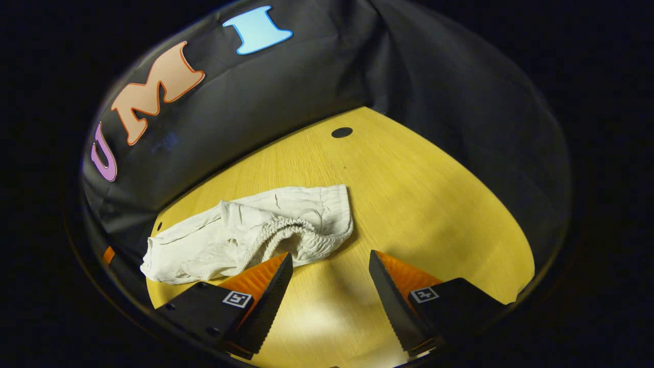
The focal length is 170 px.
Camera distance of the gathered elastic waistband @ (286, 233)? 17.1 centimeters
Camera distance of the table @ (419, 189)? 22.7 centimeters
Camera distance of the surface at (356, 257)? 18.7 centimeters
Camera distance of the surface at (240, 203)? 31.7 centimeters
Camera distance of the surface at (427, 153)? 27.4 centimeters
